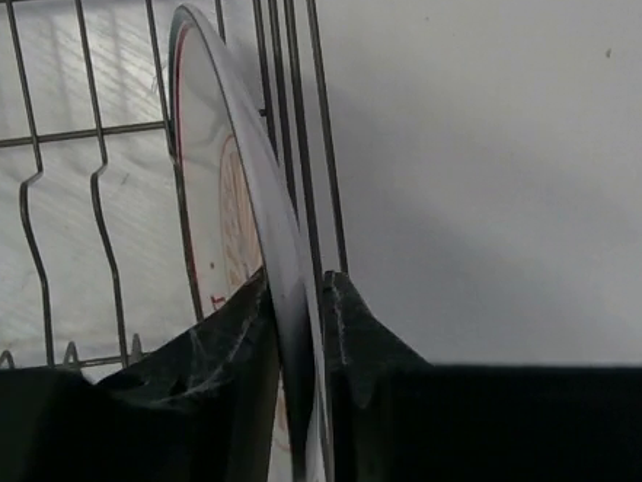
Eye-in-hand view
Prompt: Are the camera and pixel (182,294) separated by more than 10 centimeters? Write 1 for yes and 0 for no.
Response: 1

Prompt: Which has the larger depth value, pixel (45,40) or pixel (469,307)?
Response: My answer is pixel (469,307).

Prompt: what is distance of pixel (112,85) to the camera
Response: About 26.7 centimeters.

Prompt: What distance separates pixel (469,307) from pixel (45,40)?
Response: Estimated: 25.1 centimeters.

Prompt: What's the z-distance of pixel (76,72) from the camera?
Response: It's about 26.5 centimeters away.

